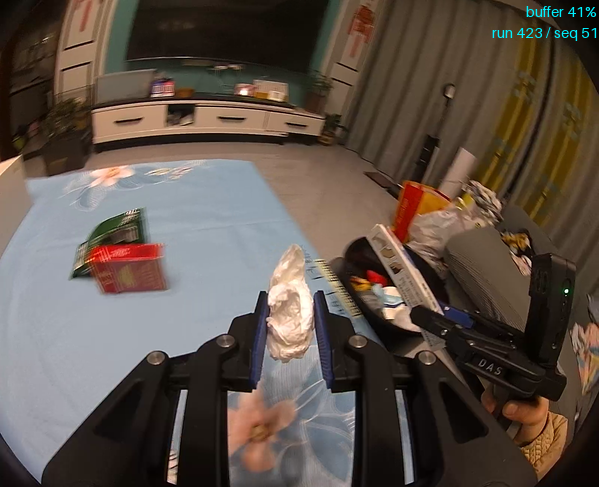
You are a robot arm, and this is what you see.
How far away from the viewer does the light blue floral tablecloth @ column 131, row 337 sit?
18.4 centimeters
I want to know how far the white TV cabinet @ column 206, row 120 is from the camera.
153.1 centimeters
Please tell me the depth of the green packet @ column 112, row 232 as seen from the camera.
21.2 centimeters
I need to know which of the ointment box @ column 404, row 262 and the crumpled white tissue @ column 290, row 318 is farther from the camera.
the ointment box
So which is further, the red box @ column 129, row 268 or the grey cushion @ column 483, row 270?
the grey cushion
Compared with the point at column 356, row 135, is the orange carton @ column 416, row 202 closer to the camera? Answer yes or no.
yes
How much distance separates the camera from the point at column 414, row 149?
183.8 centimeters
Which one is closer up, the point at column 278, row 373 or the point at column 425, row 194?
the point at column 278, row 373
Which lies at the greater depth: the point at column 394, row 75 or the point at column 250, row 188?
the point at column 394, row 75
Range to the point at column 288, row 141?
210.6 centimeters
